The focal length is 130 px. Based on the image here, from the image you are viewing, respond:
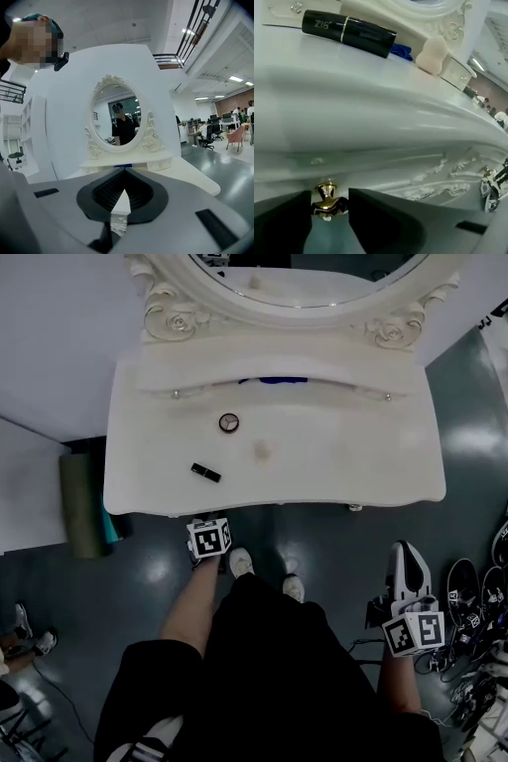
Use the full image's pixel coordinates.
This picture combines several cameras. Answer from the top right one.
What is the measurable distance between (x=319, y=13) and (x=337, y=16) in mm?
15

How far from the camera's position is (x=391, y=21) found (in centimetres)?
28.4

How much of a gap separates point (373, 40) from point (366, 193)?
0.360ft

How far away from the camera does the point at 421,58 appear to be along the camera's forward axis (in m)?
0.188

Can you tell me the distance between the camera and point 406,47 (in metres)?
0.403

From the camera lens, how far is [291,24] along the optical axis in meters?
0.174

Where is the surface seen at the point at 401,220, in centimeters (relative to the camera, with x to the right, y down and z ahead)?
(1.3, 4.4, 5.6)

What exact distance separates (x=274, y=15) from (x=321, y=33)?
0.761ft

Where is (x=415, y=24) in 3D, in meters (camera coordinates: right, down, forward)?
(0.147, -0.346, 0.398)

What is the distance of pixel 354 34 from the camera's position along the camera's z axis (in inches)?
3.23

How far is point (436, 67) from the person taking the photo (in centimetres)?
19.1

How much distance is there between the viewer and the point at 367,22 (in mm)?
81

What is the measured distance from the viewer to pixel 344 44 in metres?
0.084

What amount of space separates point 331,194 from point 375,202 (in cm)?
3.9
